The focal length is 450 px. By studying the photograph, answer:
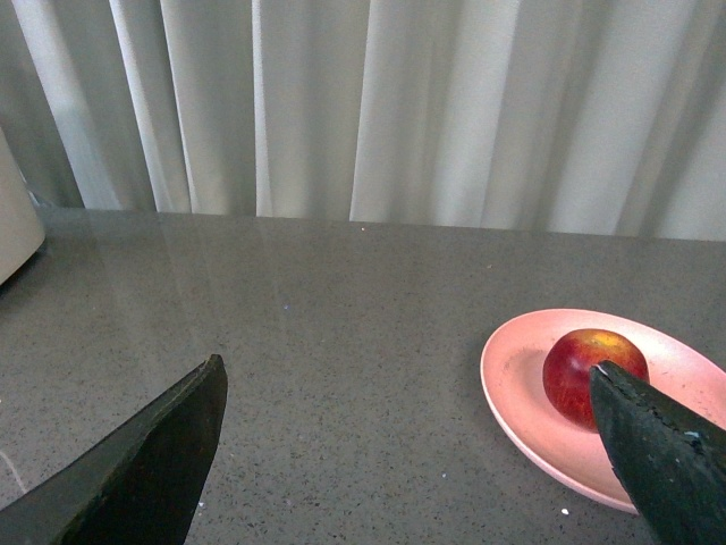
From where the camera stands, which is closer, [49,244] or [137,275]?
[137,275]

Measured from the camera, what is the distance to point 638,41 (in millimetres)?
566

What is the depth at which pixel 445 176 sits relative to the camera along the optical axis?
2.287 ft

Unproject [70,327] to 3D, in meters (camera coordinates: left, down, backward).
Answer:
(0.325, 0.054, -0.501)

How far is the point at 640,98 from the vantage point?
596mm

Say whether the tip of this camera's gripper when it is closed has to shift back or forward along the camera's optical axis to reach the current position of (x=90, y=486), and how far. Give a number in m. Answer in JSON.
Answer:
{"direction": "back", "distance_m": 0.039}

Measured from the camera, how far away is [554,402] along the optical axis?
38.0cm

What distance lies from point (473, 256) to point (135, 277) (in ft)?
1.511

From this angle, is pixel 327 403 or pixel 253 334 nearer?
pixel 327 403

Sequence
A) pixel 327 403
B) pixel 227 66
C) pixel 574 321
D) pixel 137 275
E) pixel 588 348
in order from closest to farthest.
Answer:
1. pixel 588 348
2. pixel 327 403
3. pixel 574 321
4. pixel 137 275
5. pixel 227 66

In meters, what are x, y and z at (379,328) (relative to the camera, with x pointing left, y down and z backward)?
(-0.019, 0.055, -0.500)

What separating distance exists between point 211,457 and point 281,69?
0.608 m

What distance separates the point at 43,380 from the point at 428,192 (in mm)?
558

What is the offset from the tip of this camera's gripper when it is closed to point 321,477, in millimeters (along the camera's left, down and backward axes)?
(40, 129, -241)

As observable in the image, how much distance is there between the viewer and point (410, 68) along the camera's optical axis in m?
0.608

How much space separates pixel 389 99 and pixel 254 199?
0.922ft

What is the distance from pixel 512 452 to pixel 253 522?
0.670 ft

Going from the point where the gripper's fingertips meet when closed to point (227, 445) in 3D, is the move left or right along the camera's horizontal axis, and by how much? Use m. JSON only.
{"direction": "left", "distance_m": 0.119}

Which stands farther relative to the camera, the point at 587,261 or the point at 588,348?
the point at 587,261

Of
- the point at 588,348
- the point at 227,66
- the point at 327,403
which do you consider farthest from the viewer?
the point at 227,66

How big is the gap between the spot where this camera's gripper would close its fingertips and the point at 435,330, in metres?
0.403

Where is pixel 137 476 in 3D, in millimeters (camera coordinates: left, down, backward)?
(34, 30, -68)

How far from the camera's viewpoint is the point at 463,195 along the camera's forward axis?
700mm

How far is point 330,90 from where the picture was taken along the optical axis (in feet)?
2.119

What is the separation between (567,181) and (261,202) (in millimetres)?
477

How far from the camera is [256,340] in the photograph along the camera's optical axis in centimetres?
48.3

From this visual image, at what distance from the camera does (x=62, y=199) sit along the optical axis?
79.0 cm
